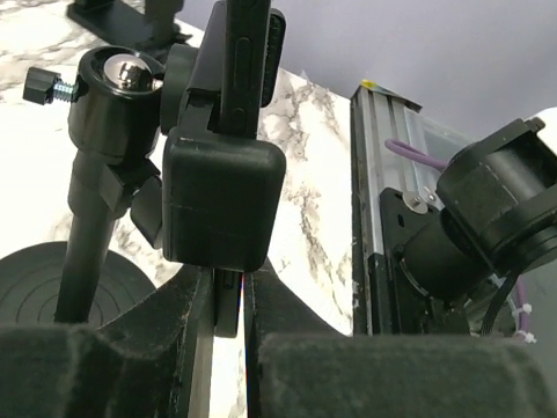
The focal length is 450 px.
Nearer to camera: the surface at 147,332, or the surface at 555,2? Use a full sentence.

Looking at the surface at 147,332 and the surface at 555,2, the camera sits closer to the surface at 147,332.

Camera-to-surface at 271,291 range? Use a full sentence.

The depth at the surface at 271,291 is 10 cm.

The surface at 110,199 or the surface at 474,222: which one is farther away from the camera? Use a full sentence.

Of the surface at 110,199 and the surface at 474,222, the one farther from the camera is the surface at 474,222.

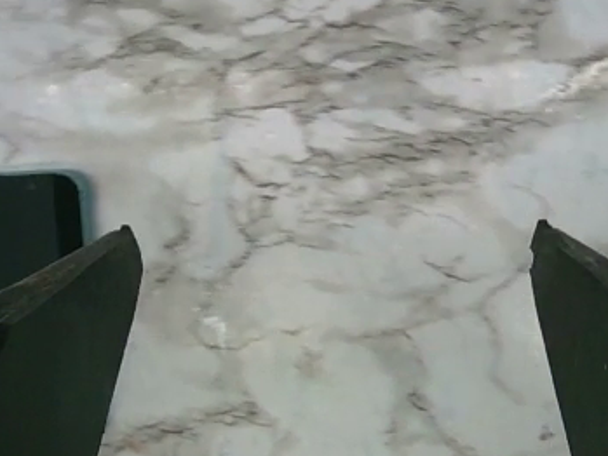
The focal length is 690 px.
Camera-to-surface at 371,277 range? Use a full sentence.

The depth at the surface at 371,277 is 36 cm.

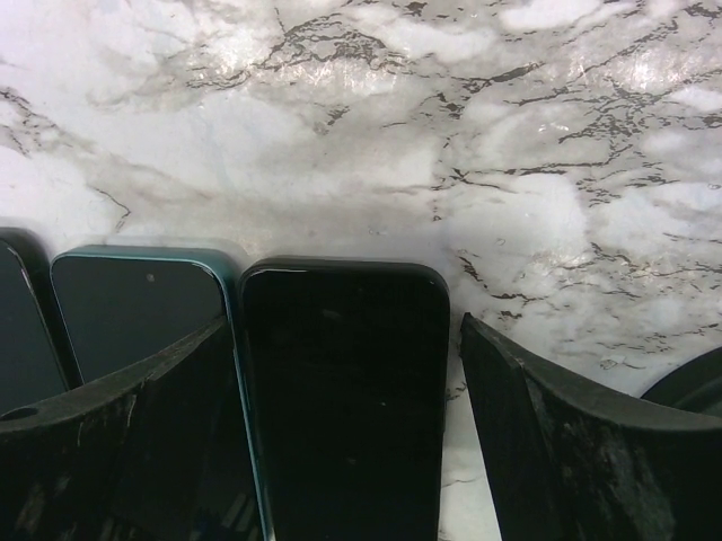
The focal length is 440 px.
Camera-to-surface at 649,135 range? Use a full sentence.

The depth at the surface at 649,135 is 12 cm.

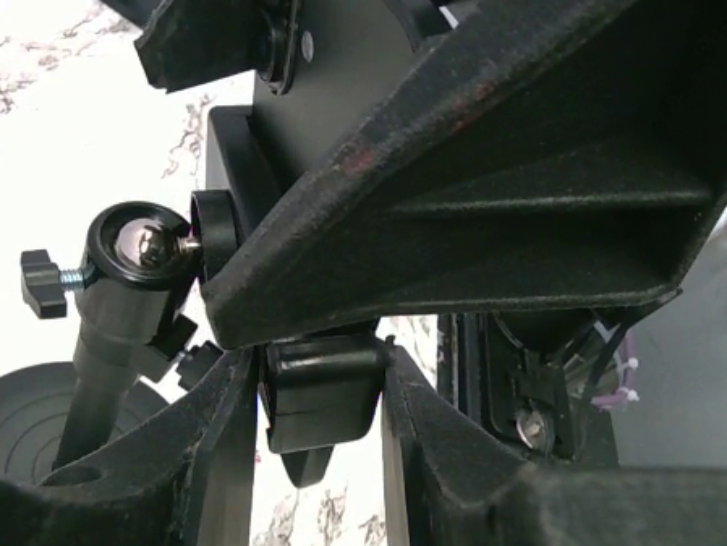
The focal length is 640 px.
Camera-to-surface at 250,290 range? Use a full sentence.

The depth at the surface at 250,290 is 10 cm.

